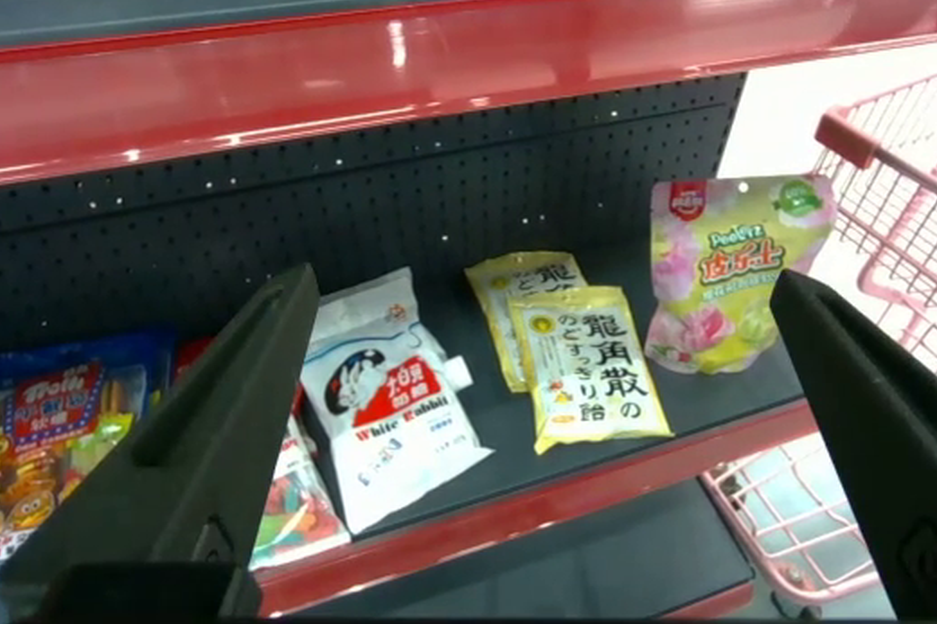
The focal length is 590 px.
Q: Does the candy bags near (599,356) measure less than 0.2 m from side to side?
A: yes
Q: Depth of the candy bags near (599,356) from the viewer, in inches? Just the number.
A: 24
